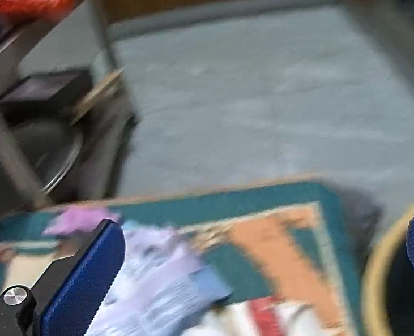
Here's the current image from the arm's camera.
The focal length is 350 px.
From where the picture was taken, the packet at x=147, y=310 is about 31.5 cm away.
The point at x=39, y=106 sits 77.7 cm from the camera.
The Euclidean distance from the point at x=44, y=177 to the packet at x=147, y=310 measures 37.2 cm.
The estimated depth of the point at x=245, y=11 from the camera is 155.8 cm.
